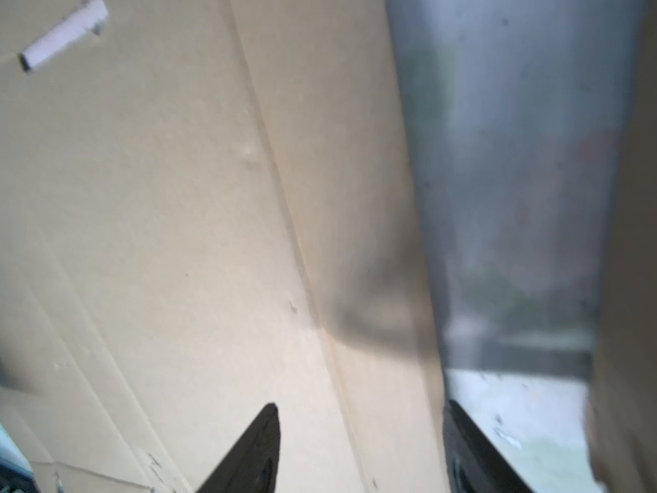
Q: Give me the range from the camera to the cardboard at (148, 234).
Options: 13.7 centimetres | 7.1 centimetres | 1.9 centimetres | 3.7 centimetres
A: 13.7 centimetres
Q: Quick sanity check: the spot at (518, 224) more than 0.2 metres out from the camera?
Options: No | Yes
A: No
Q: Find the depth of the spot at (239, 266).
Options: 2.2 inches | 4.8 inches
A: 4.8 inches
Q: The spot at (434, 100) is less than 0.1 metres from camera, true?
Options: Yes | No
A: Yes
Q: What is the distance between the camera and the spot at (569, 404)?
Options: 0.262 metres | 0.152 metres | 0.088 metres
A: 0.088 metres
